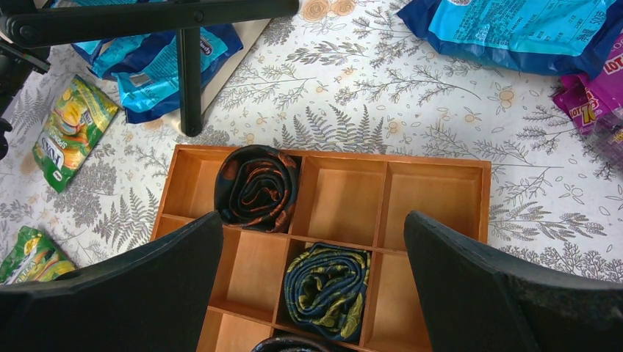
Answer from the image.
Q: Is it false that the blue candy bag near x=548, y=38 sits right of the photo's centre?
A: no
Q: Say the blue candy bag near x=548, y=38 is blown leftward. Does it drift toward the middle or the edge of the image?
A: the middle
